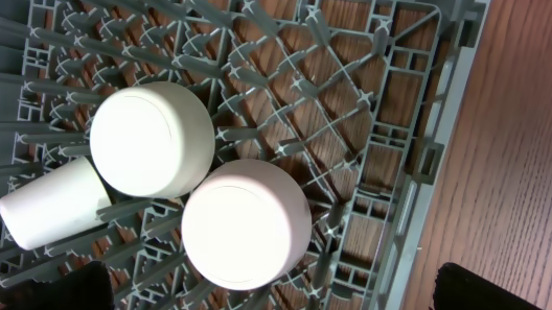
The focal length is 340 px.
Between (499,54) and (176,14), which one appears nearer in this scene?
(499,54)

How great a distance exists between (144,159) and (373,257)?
9.44 inches

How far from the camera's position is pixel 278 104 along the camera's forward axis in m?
0.357

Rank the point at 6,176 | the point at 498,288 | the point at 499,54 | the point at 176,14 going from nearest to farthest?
the point at 498,288
the point at 499,54
the point at 176,14
the point at 6,176

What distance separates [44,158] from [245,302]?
1.009 feet

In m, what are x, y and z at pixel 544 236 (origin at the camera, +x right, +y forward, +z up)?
(0.243, 0.307, -0.074)

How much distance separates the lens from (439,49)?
30.8 centimetres

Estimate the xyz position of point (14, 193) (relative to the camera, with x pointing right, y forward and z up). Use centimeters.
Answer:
(-24.9, 31.6, -3.7)

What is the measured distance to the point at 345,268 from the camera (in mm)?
348

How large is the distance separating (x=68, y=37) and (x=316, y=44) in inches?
10.09

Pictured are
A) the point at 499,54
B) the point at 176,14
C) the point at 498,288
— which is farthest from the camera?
the point at 176,14

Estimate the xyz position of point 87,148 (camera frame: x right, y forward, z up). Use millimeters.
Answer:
(-198, 351, 7)

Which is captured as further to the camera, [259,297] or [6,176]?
[6,176]

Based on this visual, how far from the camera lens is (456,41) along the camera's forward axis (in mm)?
235

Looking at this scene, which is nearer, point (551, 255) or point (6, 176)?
point (551, 255)

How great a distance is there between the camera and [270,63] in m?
0.358

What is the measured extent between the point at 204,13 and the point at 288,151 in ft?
0.491

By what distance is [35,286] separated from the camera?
439mm

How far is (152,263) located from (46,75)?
0.871 ft

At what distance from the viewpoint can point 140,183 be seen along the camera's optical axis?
0.300 m

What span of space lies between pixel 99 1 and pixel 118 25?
34mm

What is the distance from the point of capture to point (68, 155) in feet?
1.106

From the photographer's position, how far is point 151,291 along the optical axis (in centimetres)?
39.7
